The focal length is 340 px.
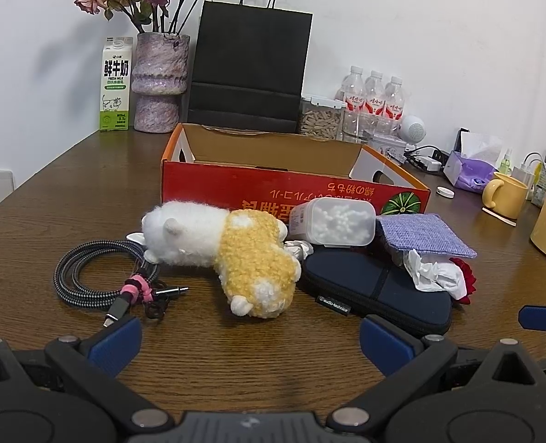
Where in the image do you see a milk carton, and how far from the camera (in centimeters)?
(115,85), 70.2 centimeters

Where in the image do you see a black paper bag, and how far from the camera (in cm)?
(250,64), 72.1 cm

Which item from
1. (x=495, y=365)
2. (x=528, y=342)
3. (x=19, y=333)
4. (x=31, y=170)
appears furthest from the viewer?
(x=31, y=170)

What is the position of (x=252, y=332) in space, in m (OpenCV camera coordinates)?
(-0.015, 0.083, 0.246)

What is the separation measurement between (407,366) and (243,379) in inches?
5.98

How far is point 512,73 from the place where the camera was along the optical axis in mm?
891

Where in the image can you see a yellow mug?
(505, 195)

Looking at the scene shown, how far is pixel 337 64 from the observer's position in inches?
33.20

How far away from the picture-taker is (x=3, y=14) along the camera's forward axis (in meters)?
0.617

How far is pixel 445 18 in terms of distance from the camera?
0.801 meters

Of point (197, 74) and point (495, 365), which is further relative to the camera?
point (197, 74)

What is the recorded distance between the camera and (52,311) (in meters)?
0.216

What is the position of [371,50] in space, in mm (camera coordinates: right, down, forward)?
(276, -470, 835)

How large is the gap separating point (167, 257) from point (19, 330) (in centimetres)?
13.4

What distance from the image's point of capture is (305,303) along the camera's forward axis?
28.7 centimetres

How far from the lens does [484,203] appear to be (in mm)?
645

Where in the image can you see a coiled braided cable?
(93, 275)

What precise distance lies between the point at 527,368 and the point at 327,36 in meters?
0.914

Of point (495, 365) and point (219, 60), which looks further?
point (219, 60)

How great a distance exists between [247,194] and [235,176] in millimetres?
25

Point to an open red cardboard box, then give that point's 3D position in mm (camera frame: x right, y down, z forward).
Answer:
[277, 190], at (5, -34, 373)

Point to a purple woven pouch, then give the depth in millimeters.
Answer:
(424, 236), 302 millimeters

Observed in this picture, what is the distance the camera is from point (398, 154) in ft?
2.732
